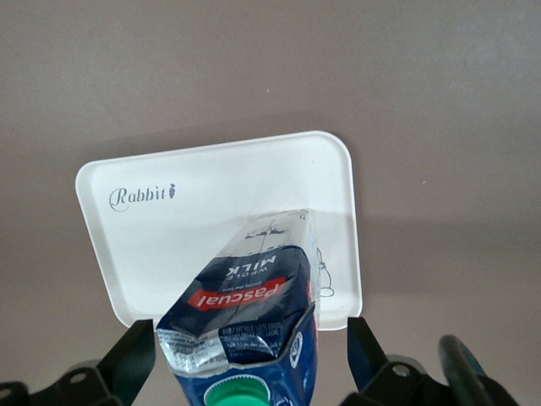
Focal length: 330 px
- I want the one farther from the camera, pixel (494, 327) or pixel (302, 45).
= pixel (494, 327)
- Tell me how far into the scene pixel (207, 359) sits, measured from the camera. I need it in millimeters.
= 151
- How much distance separates the camera from pixel (322, 371) in millimeters?
= 399
